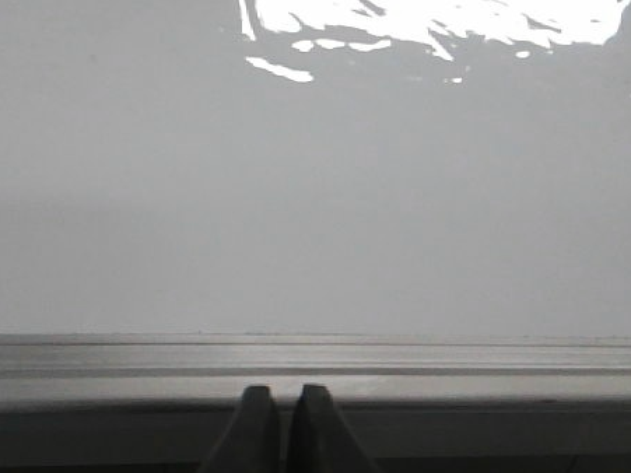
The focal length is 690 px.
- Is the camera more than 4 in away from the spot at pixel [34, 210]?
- Yes
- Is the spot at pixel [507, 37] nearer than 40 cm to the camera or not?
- Yes
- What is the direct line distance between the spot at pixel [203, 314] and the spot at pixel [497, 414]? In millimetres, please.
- They're about 85 mm apart.
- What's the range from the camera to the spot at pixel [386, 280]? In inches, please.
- Maybe 7.9 in.
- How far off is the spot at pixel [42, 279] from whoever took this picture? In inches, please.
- Maybe 7.2 in.
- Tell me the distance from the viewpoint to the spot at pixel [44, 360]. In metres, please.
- The depth is 0.165 m.
